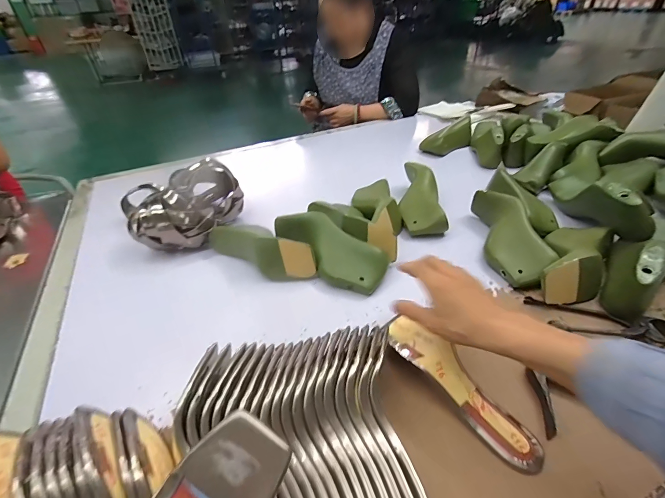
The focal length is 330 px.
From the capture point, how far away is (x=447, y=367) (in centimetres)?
38.5

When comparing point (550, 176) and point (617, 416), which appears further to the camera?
point (550, 176)

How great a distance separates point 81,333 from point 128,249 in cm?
21.1

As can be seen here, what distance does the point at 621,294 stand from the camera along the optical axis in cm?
45.6

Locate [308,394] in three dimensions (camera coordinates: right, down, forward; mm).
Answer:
(-25, 150, 335)

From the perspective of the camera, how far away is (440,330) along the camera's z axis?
1.184ft

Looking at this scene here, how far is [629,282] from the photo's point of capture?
1.479ft

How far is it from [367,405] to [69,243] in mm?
721

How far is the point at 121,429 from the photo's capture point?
1.018ft

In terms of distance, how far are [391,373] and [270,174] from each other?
954 millimetres

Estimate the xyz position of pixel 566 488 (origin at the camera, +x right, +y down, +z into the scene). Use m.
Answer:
(0.225, 0.231, 0.313)

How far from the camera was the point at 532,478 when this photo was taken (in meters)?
0.321

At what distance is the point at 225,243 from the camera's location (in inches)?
24.24

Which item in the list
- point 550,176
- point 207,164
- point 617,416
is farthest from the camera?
point 550,176

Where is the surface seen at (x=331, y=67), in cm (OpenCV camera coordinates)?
(-0.3, -74.9, 134.1)

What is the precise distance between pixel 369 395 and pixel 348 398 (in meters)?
0.023

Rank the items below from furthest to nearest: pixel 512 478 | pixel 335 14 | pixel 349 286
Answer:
pixel 335 14
pixel 349 286
pixel 512 478

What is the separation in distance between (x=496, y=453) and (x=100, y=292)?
62.7 cm

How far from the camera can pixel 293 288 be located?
1.843ft

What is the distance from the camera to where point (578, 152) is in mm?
821

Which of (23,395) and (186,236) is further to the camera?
(186,236)

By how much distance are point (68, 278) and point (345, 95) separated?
1.144 m
